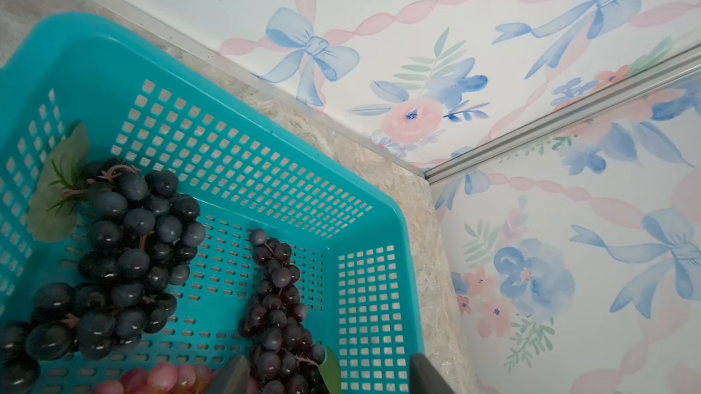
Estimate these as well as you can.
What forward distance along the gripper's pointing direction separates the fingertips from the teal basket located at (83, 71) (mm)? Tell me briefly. 128 mm forward.
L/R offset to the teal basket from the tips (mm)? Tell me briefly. 148 mm left.
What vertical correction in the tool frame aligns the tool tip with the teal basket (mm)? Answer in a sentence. Move 72 mm up.
